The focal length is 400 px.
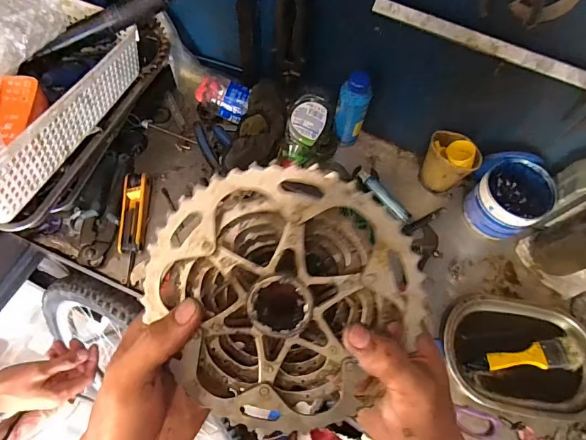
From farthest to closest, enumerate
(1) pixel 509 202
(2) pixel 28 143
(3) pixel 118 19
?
(1) pixel 509 202
(3) pixel 118 19
(2) pixel 28 143

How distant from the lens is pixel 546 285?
62.0cm

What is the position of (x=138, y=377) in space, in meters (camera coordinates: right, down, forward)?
(-0.088, 0.090, 0.226)

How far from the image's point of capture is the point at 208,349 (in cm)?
27.1

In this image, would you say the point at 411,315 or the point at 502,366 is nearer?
the point at 411,315

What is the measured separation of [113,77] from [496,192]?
24.27 inches

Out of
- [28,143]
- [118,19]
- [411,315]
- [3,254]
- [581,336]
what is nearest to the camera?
[411,315]

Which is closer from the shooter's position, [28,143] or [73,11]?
[28,143]

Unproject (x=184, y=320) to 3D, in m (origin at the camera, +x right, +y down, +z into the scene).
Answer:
(-0.064, 0.059, 0.234)

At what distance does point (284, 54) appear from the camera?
0.624 m

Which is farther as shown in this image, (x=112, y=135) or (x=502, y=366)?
(x=112, y=135)

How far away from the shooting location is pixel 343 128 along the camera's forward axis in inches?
26.81

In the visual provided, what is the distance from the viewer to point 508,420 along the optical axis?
537mm

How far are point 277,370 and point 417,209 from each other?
0.518m

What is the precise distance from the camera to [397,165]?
720mm

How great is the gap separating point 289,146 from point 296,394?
0.447 meters

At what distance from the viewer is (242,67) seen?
684 mm

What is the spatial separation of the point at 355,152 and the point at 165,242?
541 mm

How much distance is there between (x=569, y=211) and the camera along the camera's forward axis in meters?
0.597

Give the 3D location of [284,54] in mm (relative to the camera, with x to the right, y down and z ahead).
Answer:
(-14, -260, 624)

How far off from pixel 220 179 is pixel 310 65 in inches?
17.76

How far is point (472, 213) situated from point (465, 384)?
26.1 centimetres

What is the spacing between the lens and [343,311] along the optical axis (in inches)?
10.64
